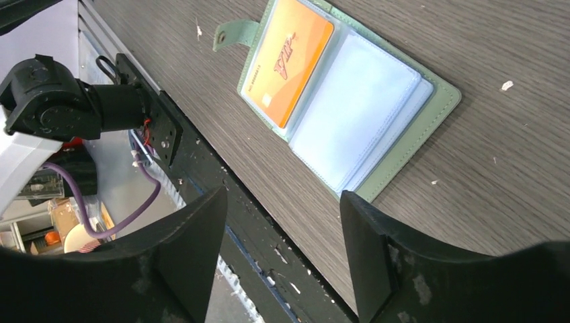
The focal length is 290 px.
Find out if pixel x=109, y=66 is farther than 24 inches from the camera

no

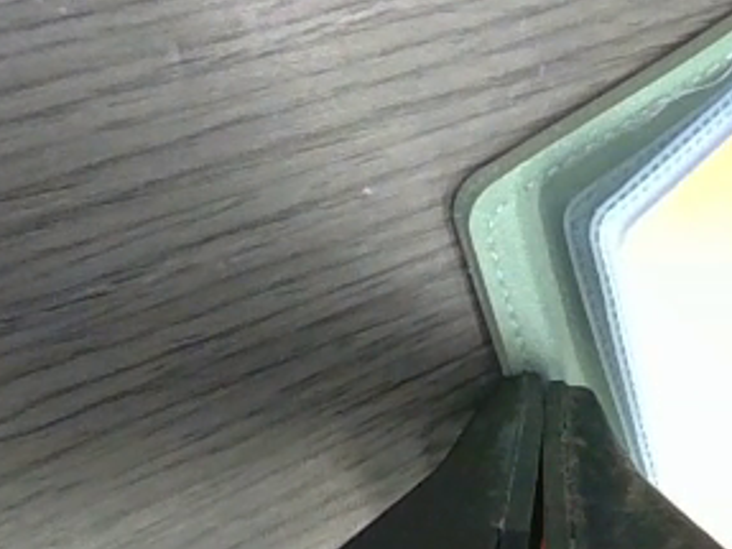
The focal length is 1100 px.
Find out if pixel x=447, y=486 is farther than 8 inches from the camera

no

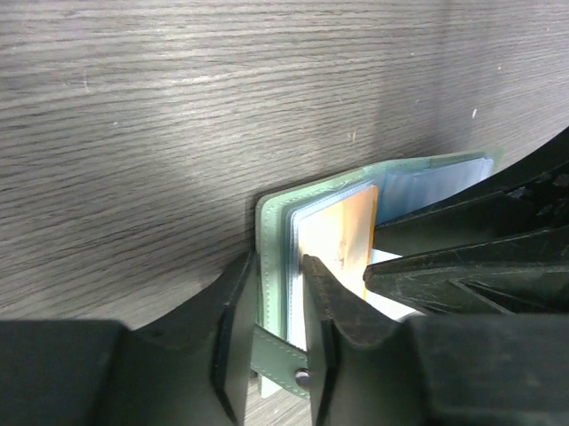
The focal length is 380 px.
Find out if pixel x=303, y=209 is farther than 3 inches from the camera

yes

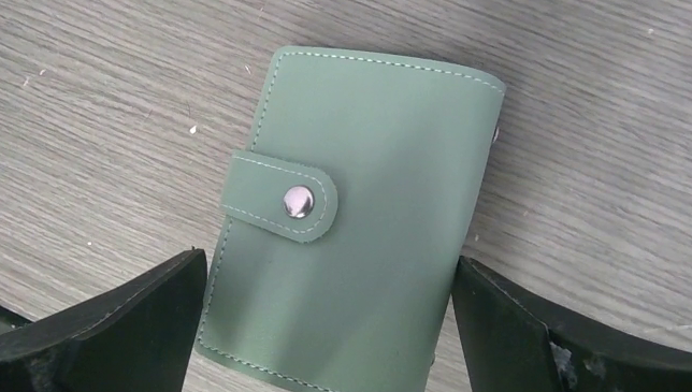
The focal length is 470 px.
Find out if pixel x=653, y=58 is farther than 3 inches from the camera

yes

